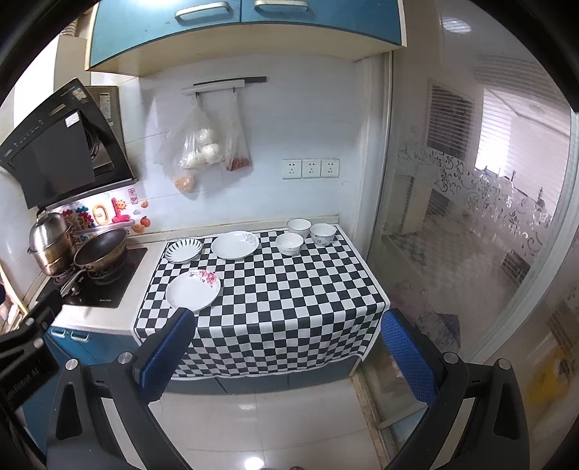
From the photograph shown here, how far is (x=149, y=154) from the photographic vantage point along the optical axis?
0.873m

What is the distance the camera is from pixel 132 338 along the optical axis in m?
0.664

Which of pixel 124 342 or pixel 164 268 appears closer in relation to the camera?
pixel 124 342

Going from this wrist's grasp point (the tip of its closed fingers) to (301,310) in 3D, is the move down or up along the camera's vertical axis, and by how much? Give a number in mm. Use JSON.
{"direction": "down", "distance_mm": 184}

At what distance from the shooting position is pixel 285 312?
0.737 metres

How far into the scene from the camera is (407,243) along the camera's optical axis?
82.8cm

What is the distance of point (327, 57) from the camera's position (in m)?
0.764

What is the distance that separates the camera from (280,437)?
0.944 m

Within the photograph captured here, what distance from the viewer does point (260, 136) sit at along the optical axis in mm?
947

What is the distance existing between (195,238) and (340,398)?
4.302 ft

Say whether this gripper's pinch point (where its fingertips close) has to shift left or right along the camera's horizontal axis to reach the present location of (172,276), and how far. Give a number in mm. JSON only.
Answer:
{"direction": "left", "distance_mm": 514}

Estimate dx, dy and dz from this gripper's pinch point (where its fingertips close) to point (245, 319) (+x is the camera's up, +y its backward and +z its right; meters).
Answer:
(-0.207, -0.575, -0.151)

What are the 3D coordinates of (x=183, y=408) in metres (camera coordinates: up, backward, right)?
(-1.039, -1.031, -0.687)

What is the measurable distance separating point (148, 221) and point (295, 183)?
84.0 centimetres

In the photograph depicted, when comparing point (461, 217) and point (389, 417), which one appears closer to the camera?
point (461, 217)

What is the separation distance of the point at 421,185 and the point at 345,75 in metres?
0.654

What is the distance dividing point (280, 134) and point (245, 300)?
755 millimetres

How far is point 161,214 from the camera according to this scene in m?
1.064

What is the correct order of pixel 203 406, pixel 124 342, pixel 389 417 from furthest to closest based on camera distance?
1. pixel 203 406
2. pixel 389 417
3. pixel 124 342

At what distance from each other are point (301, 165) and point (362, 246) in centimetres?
53.8

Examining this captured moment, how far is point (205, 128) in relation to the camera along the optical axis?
0.804 m

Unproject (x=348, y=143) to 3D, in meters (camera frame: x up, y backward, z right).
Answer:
(0.528, -1.032, 0.298)

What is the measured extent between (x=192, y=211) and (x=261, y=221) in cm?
38.0

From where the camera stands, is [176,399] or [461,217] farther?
[176,399]

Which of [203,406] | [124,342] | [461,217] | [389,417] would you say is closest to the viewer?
[461,217]

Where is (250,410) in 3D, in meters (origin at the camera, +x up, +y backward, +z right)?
(-1.007, -1.083, -0.242)

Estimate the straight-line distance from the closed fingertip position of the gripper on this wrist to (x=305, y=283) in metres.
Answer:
0.740
